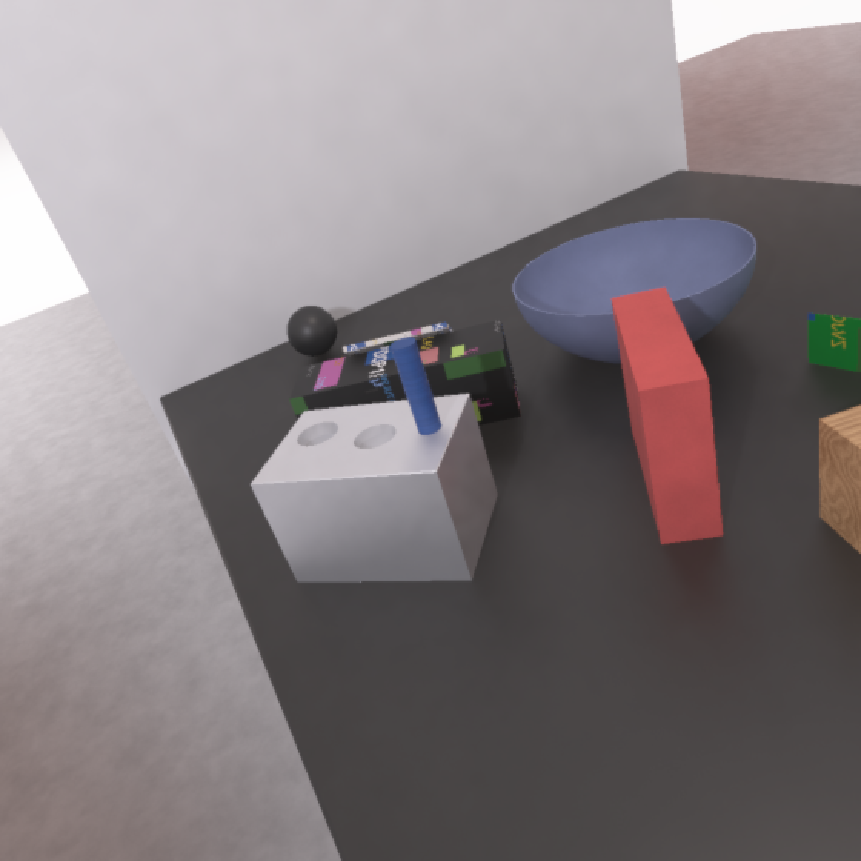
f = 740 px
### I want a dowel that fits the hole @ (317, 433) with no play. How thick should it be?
~22 millimetres

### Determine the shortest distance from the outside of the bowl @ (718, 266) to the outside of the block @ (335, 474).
~105 millimetres

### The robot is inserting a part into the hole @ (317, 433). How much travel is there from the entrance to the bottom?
~7 millimetres

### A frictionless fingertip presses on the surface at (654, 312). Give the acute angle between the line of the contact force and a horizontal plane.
~90°

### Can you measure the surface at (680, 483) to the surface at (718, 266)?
~250 millimetres

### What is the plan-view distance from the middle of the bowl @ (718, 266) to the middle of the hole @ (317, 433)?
~242 millimetres

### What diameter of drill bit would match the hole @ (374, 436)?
~21 millimetres

